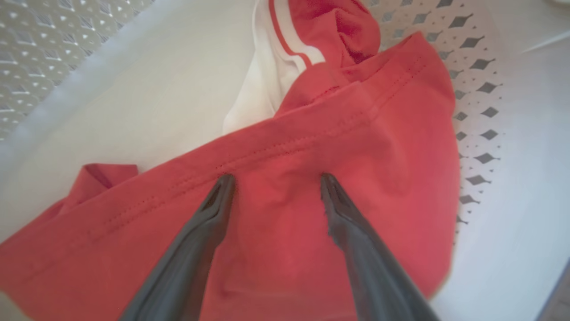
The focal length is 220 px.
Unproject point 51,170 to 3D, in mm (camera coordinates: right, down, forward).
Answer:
(-118, 8, 105)

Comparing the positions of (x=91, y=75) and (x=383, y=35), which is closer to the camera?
(x=91, y=75)

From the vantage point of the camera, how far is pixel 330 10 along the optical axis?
0.126 m

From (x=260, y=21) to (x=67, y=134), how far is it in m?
0.121

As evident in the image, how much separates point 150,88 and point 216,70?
0.123 feet

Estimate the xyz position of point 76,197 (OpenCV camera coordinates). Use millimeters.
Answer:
(-98, 21, 99)

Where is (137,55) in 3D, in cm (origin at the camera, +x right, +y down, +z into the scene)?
(-7.9, -5.3, 11.6)

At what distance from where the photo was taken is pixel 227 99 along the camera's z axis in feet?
0.429

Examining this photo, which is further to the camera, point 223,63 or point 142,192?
point 223,63

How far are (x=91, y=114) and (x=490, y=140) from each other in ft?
0.699

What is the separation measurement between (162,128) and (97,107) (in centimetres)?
3.3

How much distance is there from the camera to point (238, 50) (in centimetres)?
13.1

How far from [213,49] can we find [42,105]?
0.091m

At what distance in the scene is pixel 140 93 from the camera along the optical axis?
0.118 meters

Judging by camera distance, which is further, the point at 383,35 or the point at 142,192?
the point at 383,35

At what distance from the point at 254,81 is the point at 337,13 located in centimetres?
6.1

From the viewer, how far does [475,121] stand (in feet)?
0.390

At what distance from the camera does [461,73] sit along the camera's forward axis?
0.391 ft

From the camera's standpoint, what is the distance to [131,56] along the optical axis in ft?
0.377

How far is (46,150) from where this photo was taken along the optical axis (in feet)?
0.341

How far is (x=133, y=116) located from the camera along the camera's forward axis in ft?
0.384
